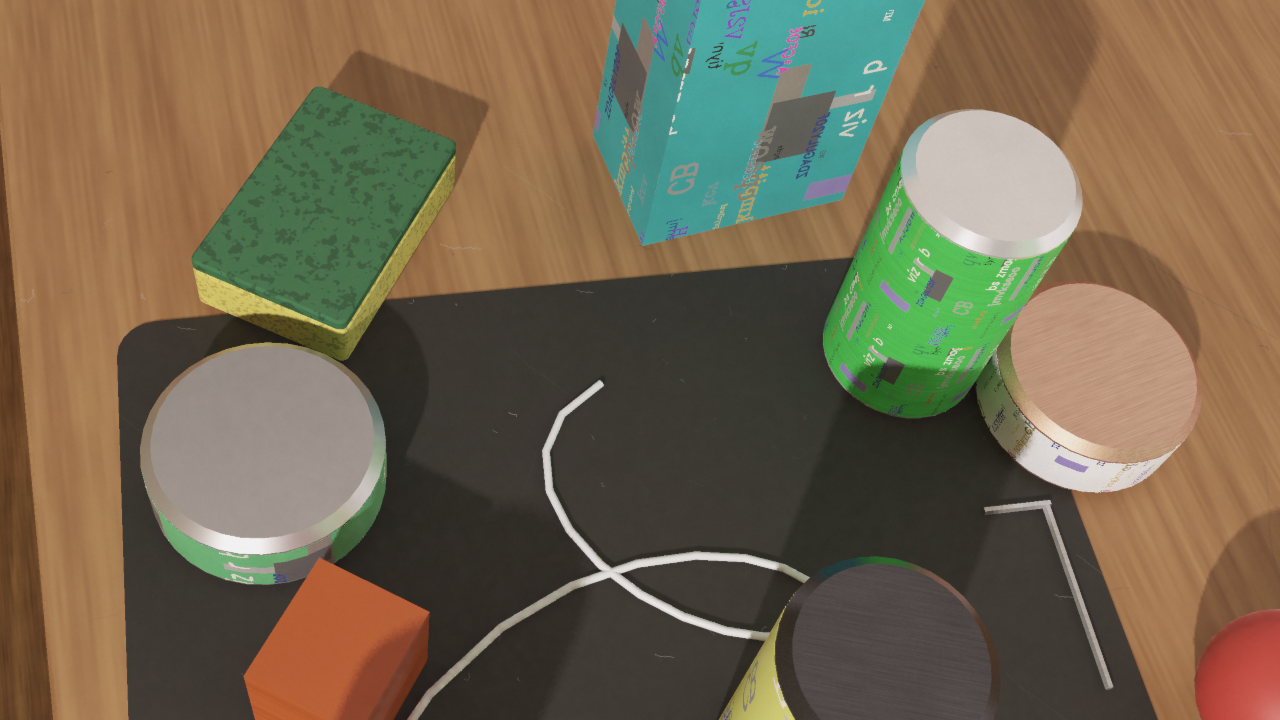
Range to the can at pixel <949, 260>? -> 515 millimeters
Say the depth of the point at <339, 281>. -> 568 millimeters
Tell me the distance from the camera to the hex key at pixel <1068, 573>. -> 577 millimeters
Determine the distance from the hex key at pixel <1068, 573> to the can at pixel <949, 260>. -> 146 millimeters
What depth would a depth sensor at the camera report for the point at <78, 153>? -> 619 millimeters
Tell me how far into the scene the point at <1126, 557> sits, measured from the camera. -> 589 millimeters
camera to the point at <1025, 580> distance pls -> 576 millimeters
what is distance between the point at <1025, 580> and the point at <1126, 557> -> 46 millimeters
